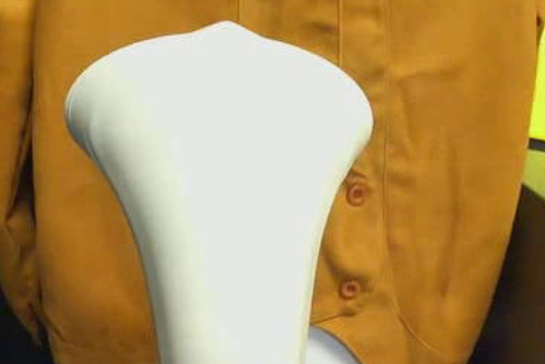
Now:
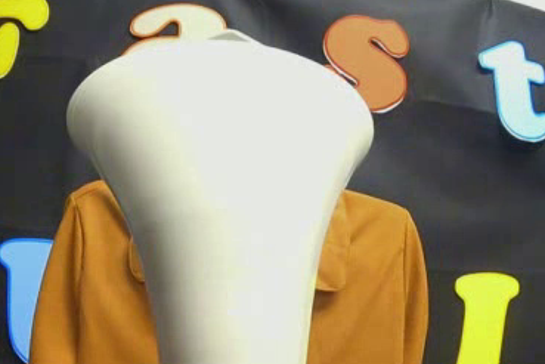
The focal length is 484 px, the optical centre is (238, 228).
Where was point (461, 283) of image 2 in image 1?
[534, 17]
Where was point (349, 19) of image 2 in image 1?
out of view
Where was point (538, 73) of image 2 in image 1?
out of view
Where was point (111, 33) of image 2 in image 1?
out of view
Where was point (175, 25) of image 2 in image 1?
out of view
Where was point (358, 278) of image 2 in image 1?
out of view
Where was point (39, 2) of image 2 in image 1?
out of view
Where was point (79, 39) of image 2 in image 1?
out of view
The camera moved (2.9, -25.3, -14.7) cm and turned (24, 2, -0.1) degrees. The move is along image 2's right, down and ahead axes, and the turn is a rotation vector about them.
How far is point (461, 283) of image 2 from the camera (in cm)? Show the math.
In image 1: (534, 17)
Lens distortion: too large to triangulate
Depth ≈ 95.3 cm
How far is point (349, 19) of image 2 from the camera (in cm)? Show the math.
In image 1: out of view, so can't triangulate
Depth ≈ 96.3 cm
